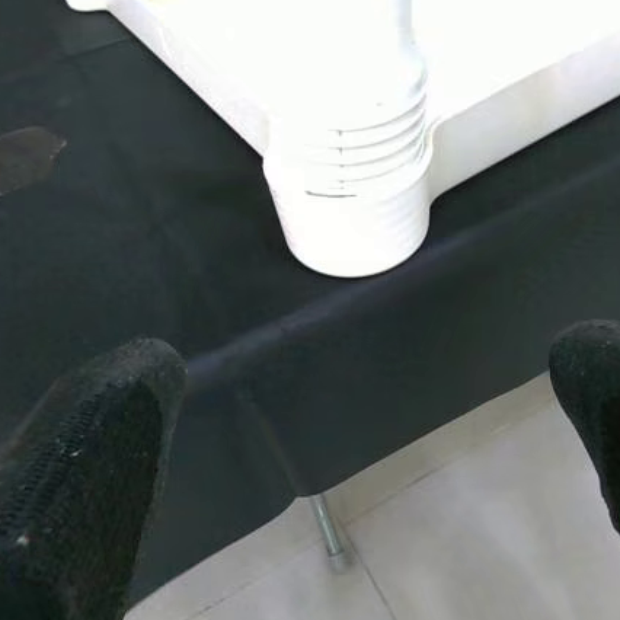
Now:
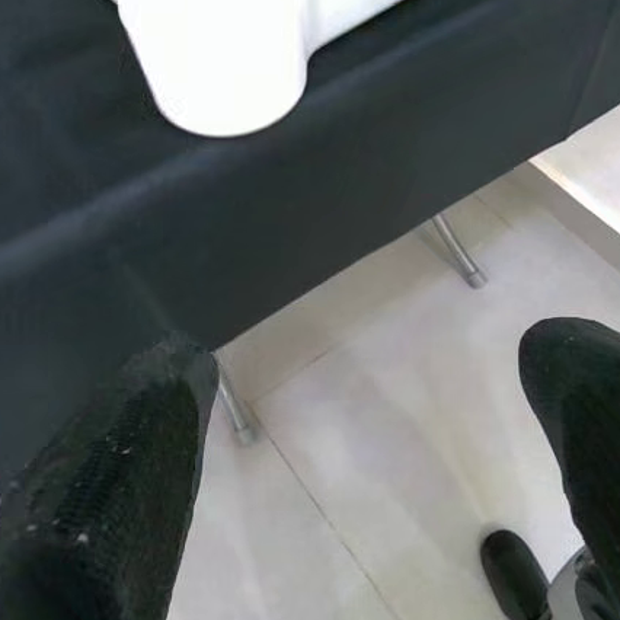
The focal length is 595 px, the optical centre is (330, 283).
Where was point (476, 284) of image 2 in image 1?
hidden
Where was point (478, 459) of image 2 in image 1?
[598, 613]
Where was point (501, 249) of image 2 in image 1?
hidden
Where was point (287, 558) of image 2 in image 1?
out of view
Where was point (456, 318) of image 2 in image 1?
[567, 446]
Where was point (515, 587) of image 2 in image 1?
out of view
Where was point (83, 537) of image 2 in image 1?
on the gripper
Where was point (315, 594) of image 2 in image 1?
out of view
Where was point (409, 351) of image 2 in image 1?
[516, 481]
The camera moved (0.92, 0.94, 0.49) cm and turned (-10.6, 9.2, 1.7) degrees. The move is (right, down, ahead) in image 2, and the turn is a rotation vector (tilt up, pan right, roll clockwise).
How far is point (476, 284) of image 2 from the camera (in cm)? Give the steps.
Match in image 1: hidden, so can't triangulate
Depth by eye ≈ 104.2 cm
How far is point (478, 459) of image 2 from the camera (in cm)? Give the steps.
Match in image 1: (598, 613)
Lens distortion: small
Without the rotation = (598, 613) rotated by (10.6, -9.2, -1.7) degrees = (481, 462)
Shift in x = 481 - 478 = 3 px, too small to triangulate
Depth by eye ≈ 88.9 cm
